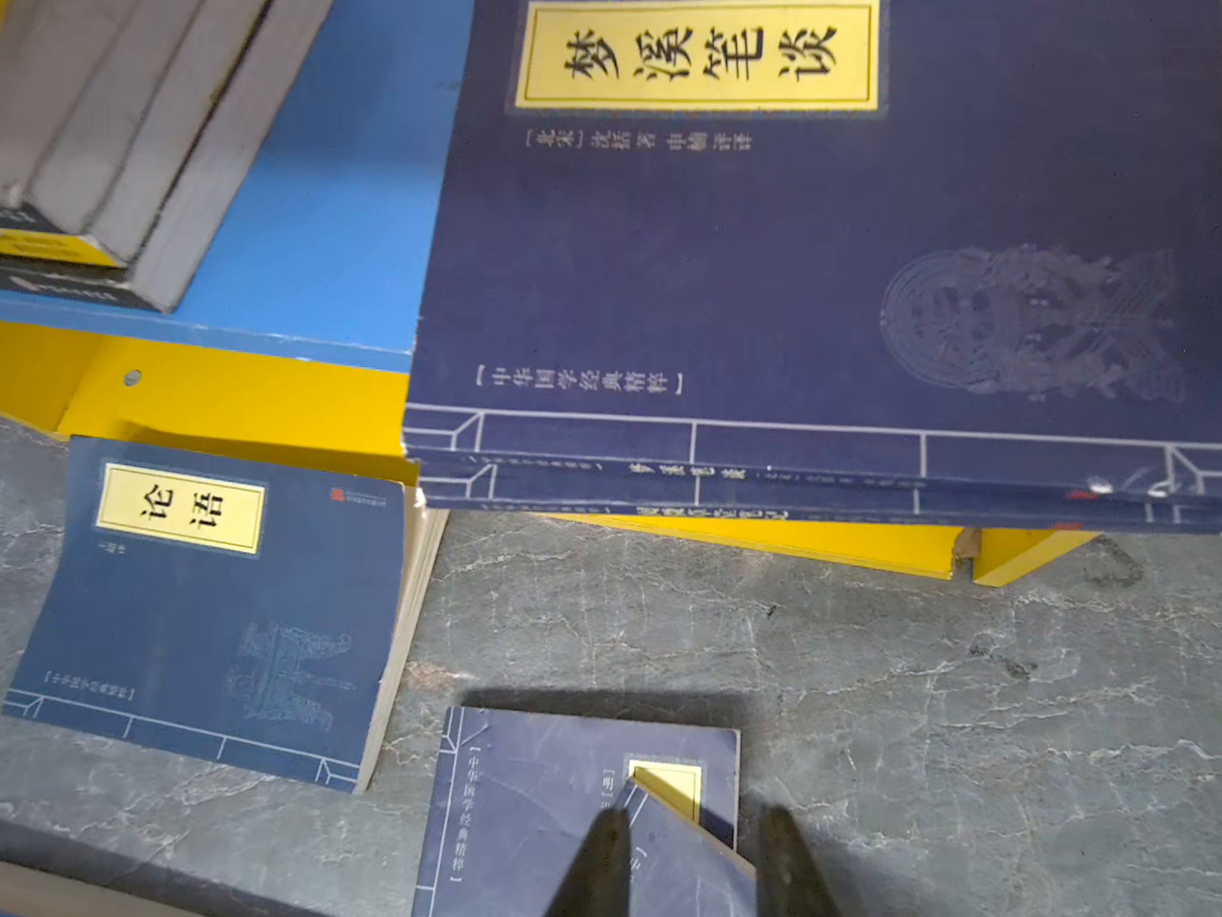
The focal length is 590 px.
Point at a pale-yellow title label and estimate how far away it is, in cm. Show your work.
Pixel: (708, 53)
Edge pixels: (521, 55), (879, 53)
Apparent span = sqrt((879 - 521)^2 + (55 - 53)^2) = 358 px
True span ≈ 8.9 cm
Depth = focal length * true span / apparent span = 590 * 8.9 / 358 = 14.7 cm
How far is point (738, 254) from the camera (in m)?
0.135
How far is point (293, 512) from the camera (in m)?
0.286
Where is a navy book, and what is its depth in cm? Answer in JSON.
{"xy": [843, 233], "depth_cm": 13.4}
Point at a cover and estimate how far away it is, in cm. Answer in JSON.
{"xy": [214, 627], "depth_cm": 28.3}
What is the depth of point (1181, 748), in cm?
24.9
